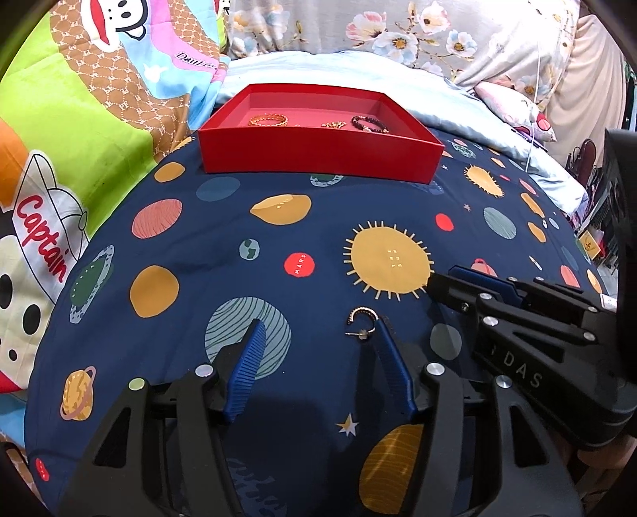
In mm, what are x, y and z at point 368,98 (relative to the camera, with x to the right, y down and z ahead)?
(88, -286, 362)

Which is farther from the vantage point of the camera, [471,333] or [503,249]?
[503,249]

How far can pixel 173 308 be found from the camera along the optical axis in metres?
0.125

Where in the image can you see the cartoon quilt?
[80,131]

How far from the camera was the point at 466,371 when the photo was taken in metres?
0.116

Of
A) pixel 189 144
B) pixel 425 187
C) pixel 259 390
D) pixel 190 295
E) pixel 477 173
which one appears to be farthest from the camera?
pixel 477 173

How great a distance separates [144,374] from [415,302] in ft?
0.549

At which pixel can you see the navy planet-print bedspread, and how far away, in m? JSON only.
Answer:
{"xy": [223, 222], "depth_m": 0.174}

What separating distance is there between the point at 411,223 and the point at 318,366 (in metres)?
0.142

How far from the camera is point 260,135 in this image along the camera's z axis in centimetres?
19.4

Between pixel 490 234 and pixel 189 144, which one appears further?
pixel 189 144

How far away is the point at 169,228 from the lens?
0.166 metres

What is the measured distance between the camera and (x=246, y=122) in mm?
316

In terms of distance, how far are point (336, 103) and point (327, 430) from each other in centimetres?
44.9

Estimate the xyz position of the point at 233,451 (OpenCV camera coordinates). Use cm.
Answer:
(-3.9, 8.8, 8.1)

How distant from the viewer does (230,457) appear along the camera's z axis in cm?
7.9

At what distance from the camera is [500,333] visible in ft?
0.248

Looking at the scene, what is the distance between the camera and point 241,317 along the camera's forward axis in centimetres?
12.9

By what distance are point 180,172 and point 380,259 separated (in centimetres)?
21.8
